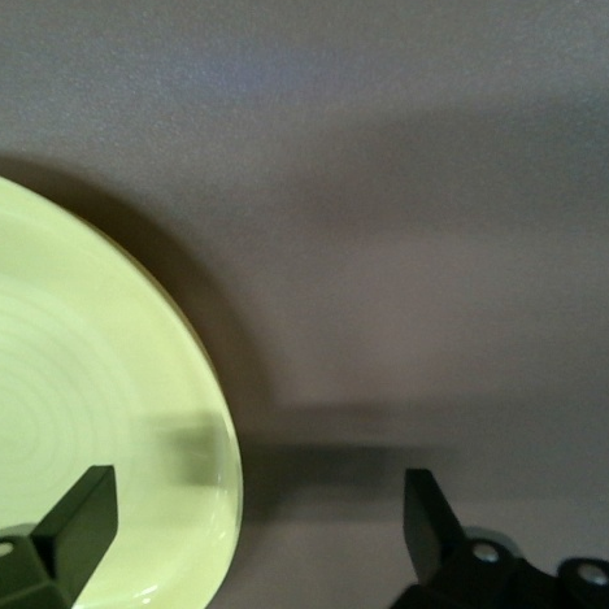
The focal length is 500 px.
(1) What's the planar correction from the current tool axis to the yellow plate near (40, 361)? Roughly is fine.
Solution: 7 centimetres to the left and 4 centimetres up.
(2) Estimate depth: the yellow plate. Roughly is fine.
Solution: 15 centimetres.
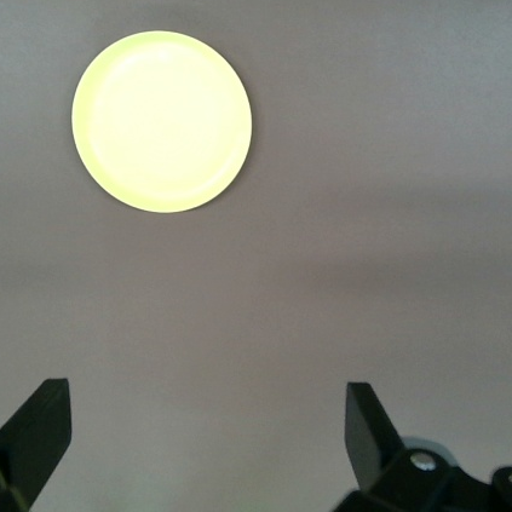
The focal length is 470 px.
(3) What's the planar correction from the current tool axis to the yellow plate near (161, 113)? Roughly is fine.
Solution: 7 centimetres to the left and 14 centimetres up.
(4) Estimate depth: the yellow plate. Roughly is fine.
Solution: 50 centimetres.
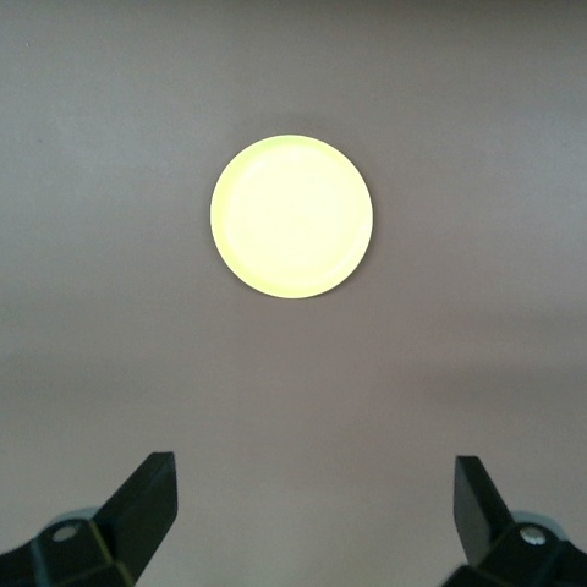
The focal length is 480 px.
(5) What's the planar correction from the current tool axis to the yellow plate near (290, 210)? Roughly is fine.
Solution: 6 centimetres to the left and 11 centimetres up.
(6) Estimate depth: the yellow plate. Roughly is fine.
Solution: 55 centimetres.
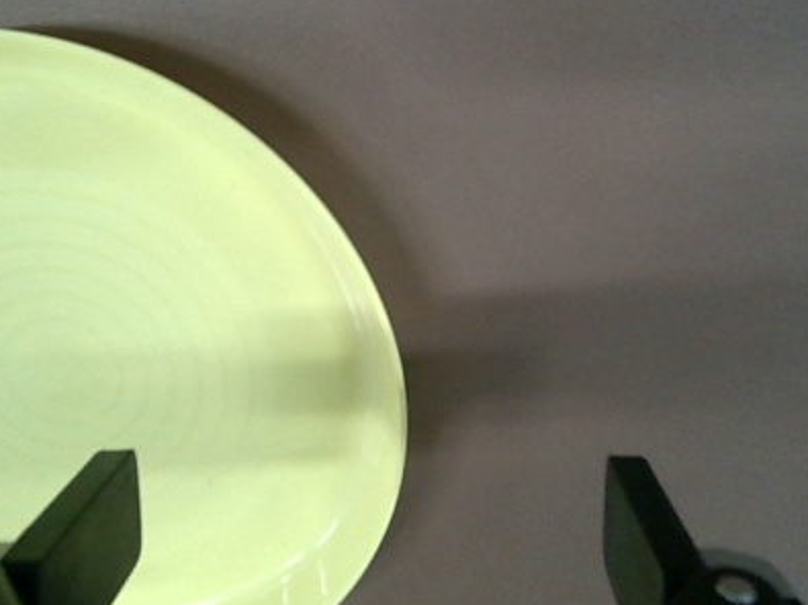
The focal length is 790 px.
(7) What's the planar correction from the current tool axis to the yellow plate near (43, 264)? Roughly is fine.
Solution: 8 centimetres to the left and 4 centimetres up.
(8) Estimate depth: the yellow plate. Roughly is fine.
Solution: 19 centimetres.
